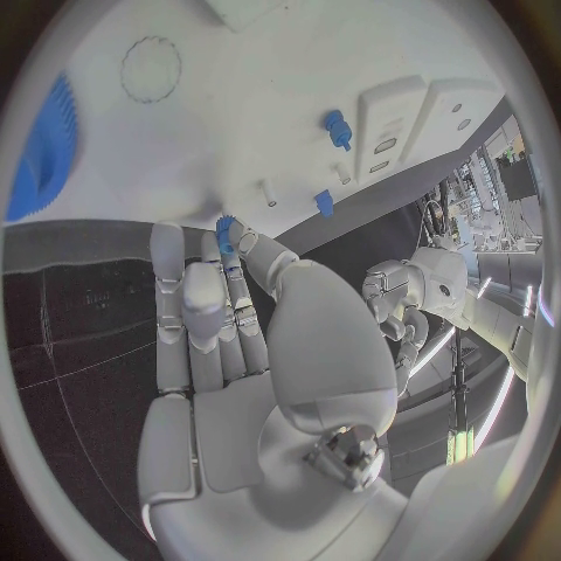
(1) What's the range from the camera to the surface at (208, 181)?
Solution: Its depth is about 10.1 cm.
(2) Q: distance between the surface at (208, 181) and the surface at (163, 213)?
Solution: roughly 4.5 cm
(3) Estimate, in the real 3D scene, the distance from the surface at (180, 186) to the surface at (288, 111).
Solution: It's about 8.0 cm.
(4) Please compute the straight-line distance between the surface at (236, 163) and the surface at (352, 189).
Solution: roughly 18.6 cm
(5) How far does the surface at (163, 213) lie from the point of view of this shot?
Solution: Approximately 10.5 cm.
